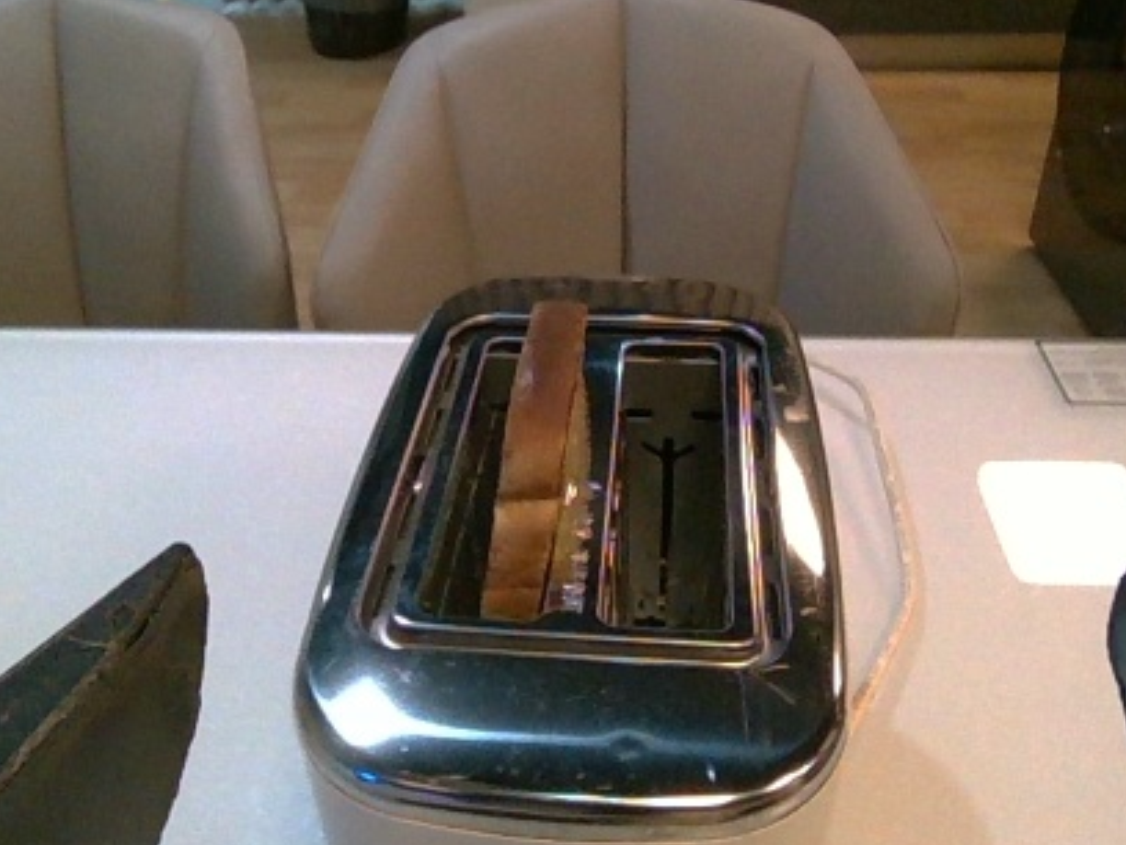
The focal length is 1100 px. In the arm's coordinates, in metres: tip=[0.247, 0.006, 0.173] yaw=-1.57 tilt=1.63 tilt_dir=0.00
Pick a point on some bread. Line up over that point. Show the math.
Bread: pixel (545, 457)
Spot straight below the gripper: below the image
Gap right in the image: about -0.018 m
Gap up in the image: about 0.204 m
Image right, in the arm's axes = (cos(yaw), sin(yaw)) = (cos(-1.57), sin(-1.57)) = (0.001, -1.000)
Image up, in the arm's axes = (-sin(yaw), cos(yaw)) = (1.000, 0.001)
Move = gap right * image right + gap up * image up = -0.018 * (0.001, -1.000) + 0.204 * (1.000, 0.001) = (0.204, 0.018) m
Goal = tip + move = (0.247, 0.006) + (0.204, 0.018) = (0.451, 0.024) m
Distance to move = sqrt(0.204^2 + 0.018^2) = 0.205 m
Lined up to begin with (within 0.02 m)? 0.205 >= 0.02, so no
